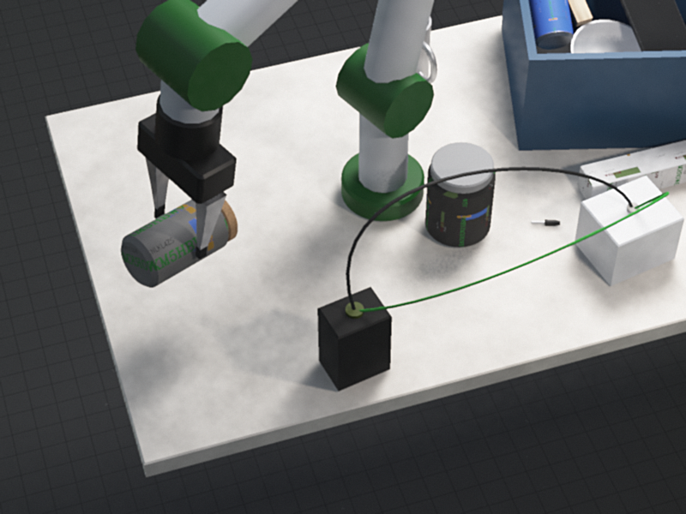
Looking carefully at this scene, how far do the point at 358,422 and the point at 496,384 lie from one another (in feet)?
0.873

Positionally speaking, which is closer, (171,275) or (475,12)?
(171,275)

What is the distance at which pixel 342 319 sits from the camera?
1849 millimetres

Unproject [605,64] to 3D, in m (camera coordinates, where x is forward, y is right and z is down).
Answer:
(2.060, 0.347, -0.254)

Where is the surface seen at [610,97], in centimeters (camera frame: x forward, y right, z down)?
(210.5, 36.0, -21.6)

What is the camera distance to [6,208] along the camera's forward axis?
312.1 centimetres

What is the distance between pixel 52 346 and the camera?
2896 mm

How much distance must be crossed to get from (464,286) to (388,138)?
0.941 feet

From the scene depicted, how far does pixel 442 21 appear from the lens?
3.482 metres

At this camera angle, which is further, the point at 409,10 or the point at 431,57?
the point at 431,57

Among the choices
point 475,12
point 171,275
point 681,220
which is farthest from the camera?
point 475,12

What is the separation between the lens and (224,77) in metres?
1.648

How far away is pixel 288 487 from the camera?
2695 millimetres

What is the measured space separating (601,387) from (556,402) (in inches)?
3.58

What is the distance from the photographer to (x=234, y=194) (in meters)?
2.128

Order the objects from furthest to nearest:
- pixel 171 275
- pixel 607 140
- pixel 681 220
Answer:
pixel 607 140 > pixel 681 220 > pixel 171 275

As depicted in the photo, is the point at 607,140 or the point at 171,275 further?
the point at 607,140

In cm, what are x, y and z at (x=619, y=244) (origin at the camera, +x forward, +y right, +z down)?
(195.8, 34.7, -1.6)

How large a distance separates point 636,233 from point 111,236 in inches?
27.09

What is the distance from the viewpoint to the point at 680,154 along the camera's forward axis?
6.947 ft

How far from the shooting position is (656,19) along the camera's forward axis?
2.187 m

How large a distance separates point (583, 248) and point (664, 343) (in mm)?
908

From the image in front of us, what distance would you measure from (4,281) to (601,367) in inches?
44.97
